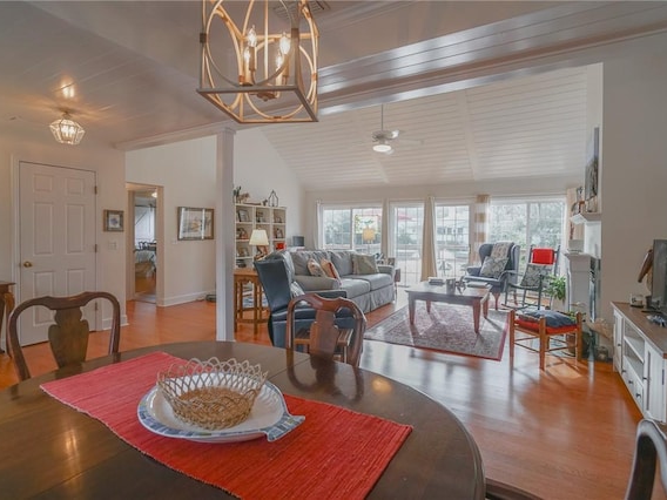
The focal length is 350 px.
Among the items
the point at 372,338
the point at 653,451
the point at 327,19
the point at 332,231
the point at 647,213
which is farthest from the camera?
the point at 332,231

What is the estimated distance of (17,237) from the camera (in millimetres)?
3736

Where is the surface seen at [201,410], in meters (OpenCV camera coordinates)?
(-0.33, 0.41, 0.91)

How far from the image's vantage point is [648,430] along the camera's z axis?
1.94 feet

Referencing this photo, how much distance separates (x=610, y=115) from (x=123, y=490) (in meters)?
4.28

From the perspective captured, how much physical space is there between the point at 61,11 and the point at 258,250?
18.9ft

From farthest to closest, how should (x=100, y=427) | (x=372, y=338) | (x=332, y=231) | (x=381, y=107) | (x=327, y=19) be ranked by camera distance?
(x=332, y=231), (x=381, y=107), (x=372, y=338), (x=327, y=19), (x=100, y=427)

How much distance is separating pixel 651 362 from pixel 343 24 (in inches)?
110

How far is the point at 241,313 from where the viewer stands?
4832 mm

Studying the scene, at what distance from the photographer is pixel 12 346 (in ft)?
4.50

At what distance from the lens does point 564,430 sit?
7.12ft

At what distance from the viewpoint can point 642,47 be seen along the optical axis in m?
1.88

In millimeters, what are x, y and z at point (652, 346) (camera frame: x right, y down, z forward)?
(1944, 591, 2112)

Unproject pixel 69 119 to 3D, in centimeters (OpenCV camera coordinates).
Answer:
(-248, -123, 341)

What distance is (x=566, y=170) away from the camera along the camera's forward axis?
642 cm

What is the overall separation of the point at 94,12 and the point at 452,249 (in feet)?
23.4

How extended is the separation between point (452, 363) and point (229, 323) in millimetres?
2175

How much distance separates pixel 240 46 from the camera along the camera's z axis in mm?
1257

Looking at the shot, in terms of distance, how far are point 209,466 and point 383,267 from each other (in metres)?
5.85

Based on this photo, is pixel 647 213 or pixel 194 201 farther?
pixel 194 201

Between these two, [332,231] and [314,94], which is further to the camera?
[332,231]

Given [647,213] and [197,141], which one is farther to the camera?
[197,141]

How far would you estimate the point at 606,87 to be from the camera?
128 inches
